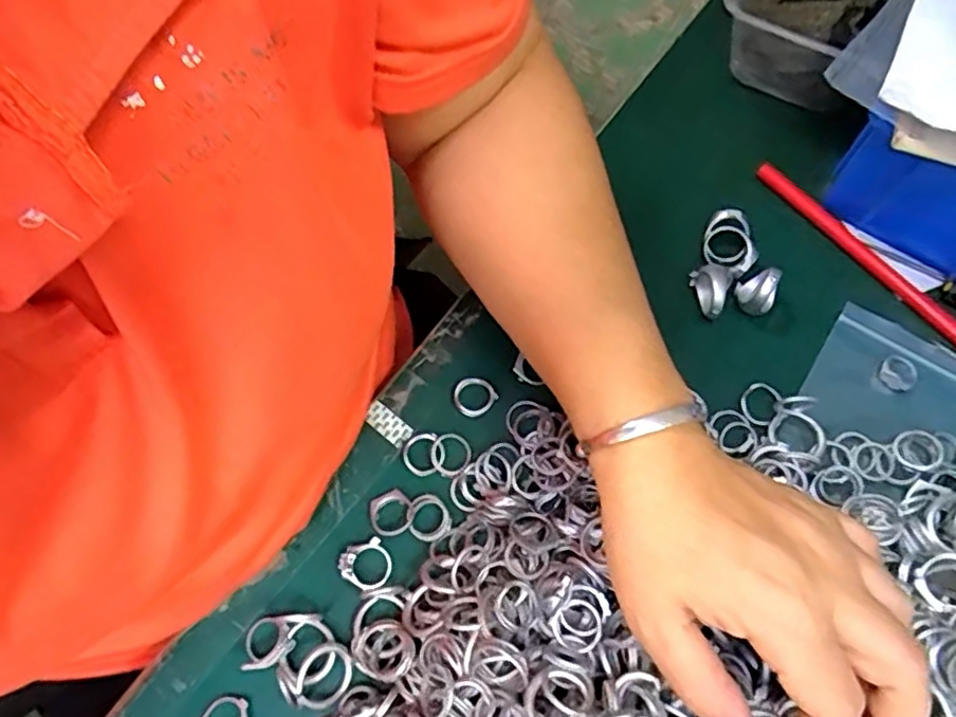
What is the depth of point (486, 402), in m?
0.35
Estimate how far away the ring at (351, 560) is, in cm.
32.0
